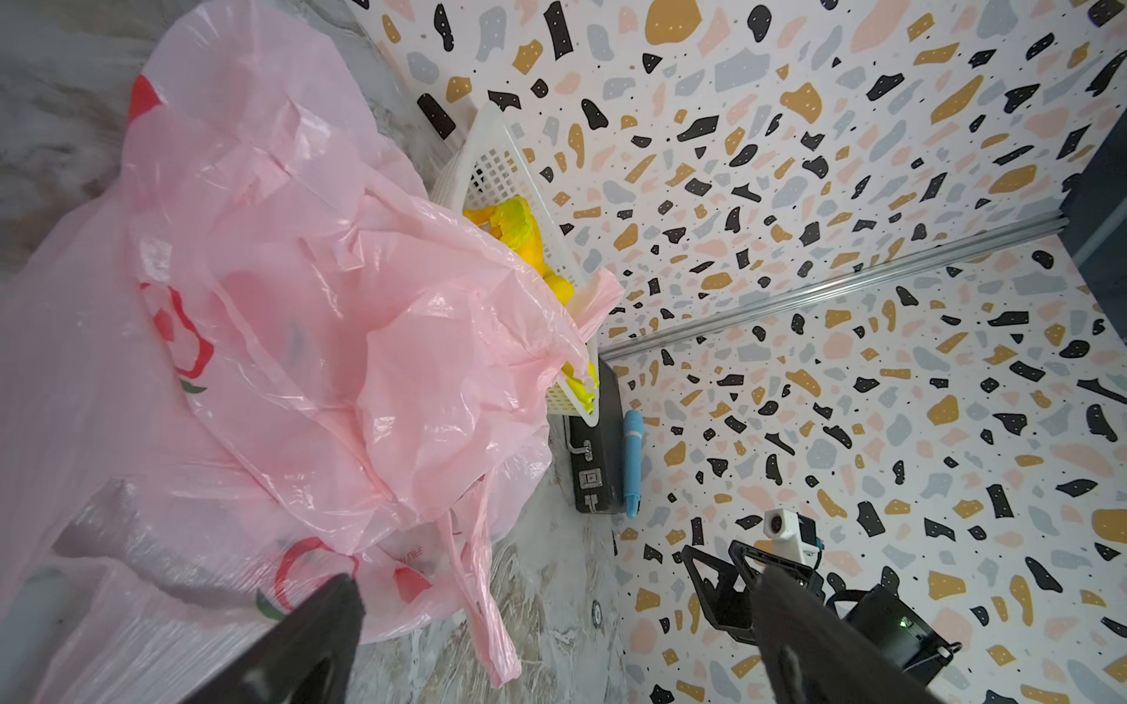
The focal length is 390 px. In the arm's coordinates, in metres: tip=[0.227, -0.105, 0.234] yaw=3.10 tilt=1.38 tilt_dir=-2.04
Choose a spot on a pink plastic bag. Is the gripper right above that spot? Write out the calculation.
Pink plastic bag: pixel (244, 463)
Going straight down, the gripper lands at: (100, 630)
Gap right in the image: about 0.020 m
Gap up in the image: about 0.078 m
Image right, in the arm's axes = (cos(yaw), sin(yaw)) = (cos(3.10), sin(3.10)) = (-0.999, 0.042)
Image up, in the arm's axes = (-sin(yaw), cos(yaw)) = (-0.042, -0.999)
Move = gap right * image right + gap up * image up = 0.020 * (-0.999, 0.042) + 0.078 * (-0.042, -0.999) = (-0.023, -0.077) m
New position = tip + move = (0.227, -0.105) + (-0.023, -0.077) = (0.204, -0.182) m
Distance to move = sqrt((-0.023)^2 + (-0.077)^2) = 0.080 m
Lined up (within 0.02 m)? 0.080 >= 0.02, so no
